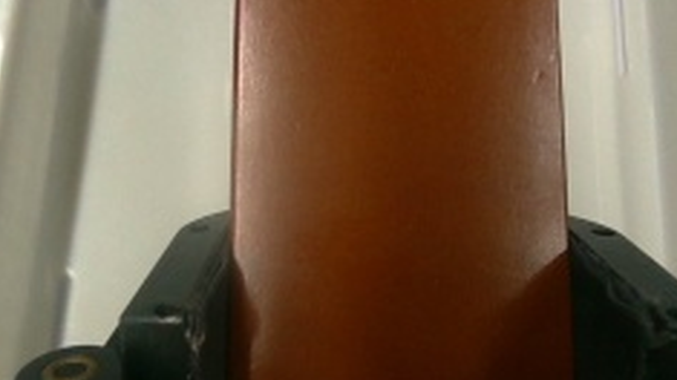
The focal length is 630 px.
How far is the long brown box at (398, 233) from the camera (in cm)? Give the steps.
Physical span ≈ 4.1 cm
Edges: (234, 233), (563, 233)
Apparent span = 563 − 234 = 329 px
Depth = focal length × physical span ÷ apparent span = 630 × 4.1 ÷ 329 = 7.9 cm
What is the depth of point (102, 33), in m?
0.186
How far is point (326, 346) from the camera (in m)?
0.075
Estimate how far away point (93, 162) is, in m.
0.179
